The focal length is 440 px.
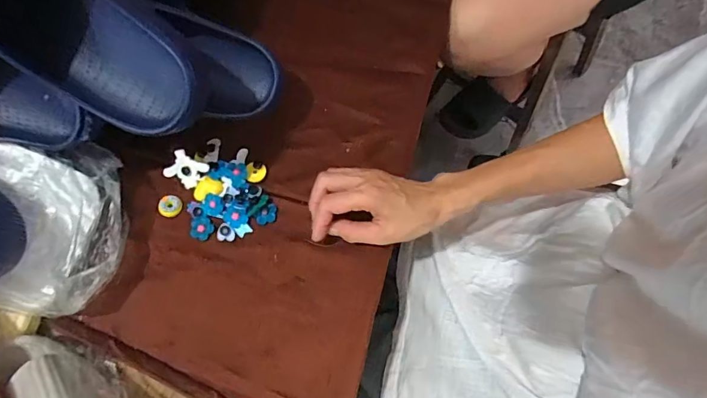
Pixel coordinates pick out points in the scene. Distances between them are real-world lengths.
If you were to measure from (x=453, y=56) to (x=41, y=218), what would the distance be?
0.541 meters

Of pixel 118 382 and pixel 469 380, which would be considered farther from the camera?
pixel 469 380

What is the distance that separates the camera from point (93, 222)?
1.417 feet

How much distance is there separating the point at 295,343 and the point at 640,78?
0.398 m

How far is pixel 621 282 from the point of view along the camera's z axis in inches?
15.43

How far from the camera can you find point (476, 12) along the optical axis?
23.59 inches

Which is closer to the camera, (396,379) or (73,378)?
(73,378)

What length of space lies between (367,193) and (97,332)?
1.014ft

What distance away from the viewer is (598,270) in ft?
1.393

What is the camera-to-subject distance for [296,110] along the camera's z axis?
0.529 metres

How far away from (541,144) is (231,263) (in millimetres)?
340

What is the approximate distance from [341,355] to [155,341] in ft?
0.611

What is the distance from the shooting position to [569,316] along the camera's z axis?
0.414 m

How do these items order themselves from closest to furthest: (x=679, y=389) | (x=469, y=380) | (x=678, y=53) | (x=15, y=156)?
(x=679, y=389), (x=678, y=53), (x=15, y=156), (x=469, y=380)

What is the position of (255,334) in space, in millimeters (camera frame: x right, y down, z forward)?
(-97, 134, 440)

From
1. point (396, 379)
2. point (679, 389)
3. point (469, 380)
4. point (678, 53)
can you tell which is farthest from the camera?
point (396, 379)

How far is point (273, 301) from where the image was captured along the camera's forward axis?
0.452 meters

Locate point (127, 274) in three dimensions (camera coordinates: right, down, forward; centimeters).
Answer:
(-24.1, 8.1, 46.8)

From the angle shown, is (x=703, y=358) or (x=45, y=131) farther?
(x=45, y=131)

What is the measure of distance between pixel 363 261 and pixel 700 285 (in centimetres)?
28.4

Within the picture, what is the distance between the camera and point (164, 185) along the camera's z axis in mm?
495

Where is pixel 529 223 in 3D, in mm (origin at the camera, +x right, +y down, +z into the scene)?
(206, 28, 525)

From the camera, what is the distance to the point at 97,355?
0.432 m
